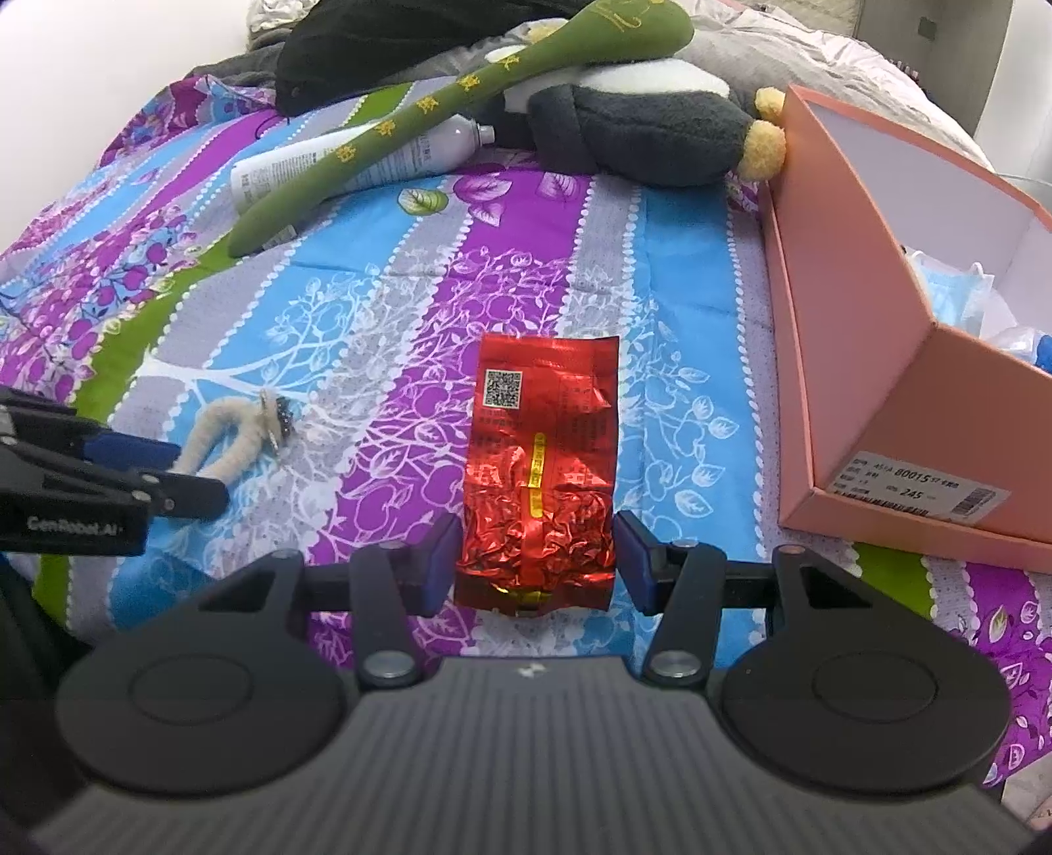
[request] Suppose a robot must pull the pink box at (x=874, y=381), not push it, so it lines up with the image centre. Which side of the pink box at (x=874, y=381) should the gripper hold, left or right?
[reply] Left.
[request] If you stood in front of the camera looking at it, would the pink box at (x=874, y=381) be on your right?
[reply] No.
